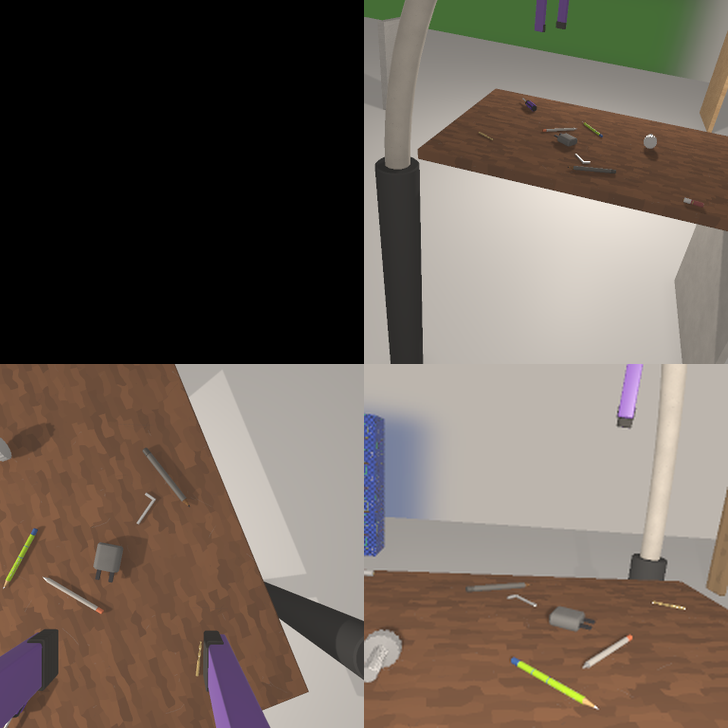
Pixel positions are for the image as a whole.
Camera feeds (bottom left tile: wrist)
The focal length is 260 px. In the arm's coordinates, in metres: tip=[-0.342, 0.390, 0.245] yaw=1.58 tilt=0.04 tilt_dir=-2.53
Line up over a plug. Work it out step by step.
Plug: pixel (108, 559)
Going straight down, the gripper lands at: (168, 582)
Offset right in the image ~ -0.097 m
Offset up in the image ~ 0.036 m
Image right, in the arm's axes = (cos(yaw), sin(yaw)) = (cos(1.58), sin(1.58)) = (-0.009, 1.000)
Image up, in the arm's axes = (-sin(yaw), cos(yaw)) = (-1.000, -0.009)
Move = offset right * image right + offset up * image up = -0.097 * (-0.009, 1.000) + 0.036 * (-1.000, -0.009) = (-0.035, -0.097) m
Target = tip + move = (-0.342, 0.390) + (-0.035, -0.097) = (-0.377, 0.293) m
Distance to move = sqrt((-0.035)**2 + (-0.097)**2) = 0.103 m
Lined up before the move (within 0.02 m)? 0.103 >= 0.02, so no
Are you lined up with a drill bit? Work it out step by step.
Drill bit: pixel (199, 660)
Going straight down, the gripper lands at: (168, 582)
Offset right in the image ~ 0.053 m
Offset up in the image ~ -0.127 m
Image right, in the arm's axes = (cos(yaw), sin(yaw)) = (cos(1.58), sin(1.58)) = (-0.009, 1.000)
Image up, in the arm's axes = (-sin(yaw), cos(yaw)) = (-1.000, -0.009)
Move = offset right * image right + offset up * image up = 0.053 * (-0.009, 1.000) + (-0.127) * (-1.000, -0.009) = (0.127, 0.054) m
Target = tip + move = (-0.342, 0.390) + (0.127, 0.054) = (-0.215, 0.444) m
Distance to move = sqrt(0.127**2 + 0.054**2) = 0.138 m
Lined up (within 0.02 m)? 0.138 >= 0.02, so no
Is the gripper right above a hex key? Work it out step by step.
Hex key: pixel (148, 507)
Going straight down, the gripper lands at: (168, 582)
Offset right in the image ~ -0.036 m
Offset up in the image ~ 0.124 m
Image right, in the arm's axes = (cos(yaw), sin(yaw)) = (cos(1.58), sin(1.58)) = (-0.009, 1.000)
Image up, in the arm's axes = (-sin(yaw), cos(yaw)) = (-1.000, -0.009)
Move = offset right * image right + offset up * image up = -0.036 * (-0.009, 1.000) + 0.124 * (-1.000, -0.009) = (-0.124, -0.037) m
Target = tip + move = (-0.342, 0.390) + (-0.124, -0.037) = (-0.466, 0.353) m
Distance to move = sqrt((-0.124)**2 + (-0.037)**2) = 0.129 m
Lined up (within 0.02 m)? 0.129 >= 0.02, so no
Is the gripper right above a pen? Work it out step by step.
Pen: pixel (73, 595)
Going straight down, the gripper lands at: (168, 582)
Offset right in the image ~ -0.156 m
Offset up in the image ~ -0.025 m
Image right, in the arm's axes = (cos(yaw), sin(yaw)) = (cos(1.58), sin(1.58)) = (-0.009, 1.000)
Image up, in the arm's axes = (-sin(yaw), cos(yaw)) = (-1.000, -0.009)
Move = offset right * image right + offset up * image up = -0.156 * (-0.009, 1.000) + (-0.025) * (-1.000, -0.009) = (0.026, -0.156) m
Target = tip + move = (-0.342, 0.390) + (0.026, -0.156) = (-0.316, 0.234) m
Distance to move = sqrt(0.026**2 + (-0.156)**2) = 0.158 m
Lined up (within 0.02 m)? 0.158 >= 0.02, so no
